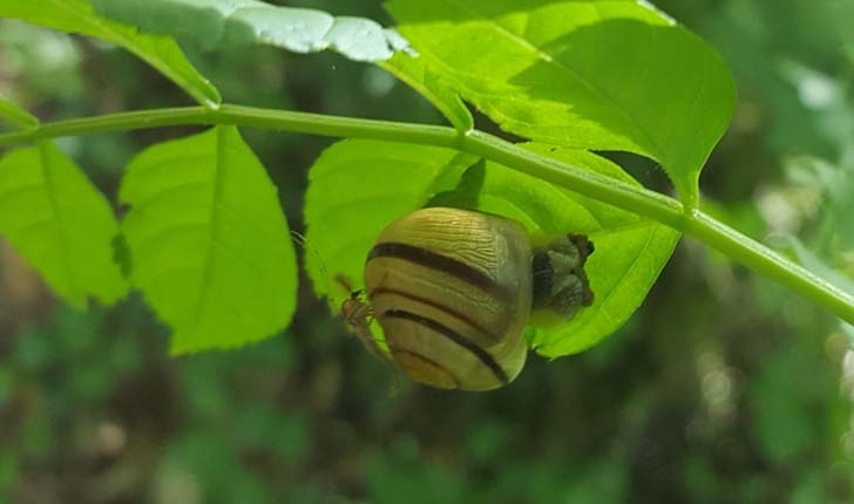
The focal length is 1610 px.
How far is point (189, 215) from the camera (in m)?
0.200
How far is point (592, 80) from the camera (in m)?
0.162
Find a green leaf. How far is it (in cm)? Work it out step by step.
Location: (513, 193)
Opposite edges: (309, 186), (664, 260)
Apparent size = sqrt((664 - 309)^2 + (260 - 186)^2) = 363 px
Actual size: about 4.1 cm
Distance = focal length * actual size / apparent size = 1610 * 4.1 / 363 = 18.2 cm
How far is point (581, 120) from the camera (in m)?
0.165
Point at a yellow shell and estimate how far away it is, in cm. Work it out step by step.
Location: (463, 294)
Opposite edges: (341, 315), (585, 273)
Apparent size = sqrt((585 - 341)^2 + (315 - 273)^2) = 248 px
Actual size: about 2.7 cm
Distance = focal length * actual size / apparent size = 1610 * 2.7 / 248 = 17.5 cm
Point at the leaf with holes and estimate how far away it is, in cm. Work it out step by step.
Location: (209, 242)
Opposite edges: (178, 141), (239, 345)
Apparent size = sqrt((239 - 178)^2 + (345 - 141)^2) = 213 px
Actual size: about 2.7 cm
Distance = focal length * actual size / apparent size = 1610 * 2.7 / 213 = 20.4 cm
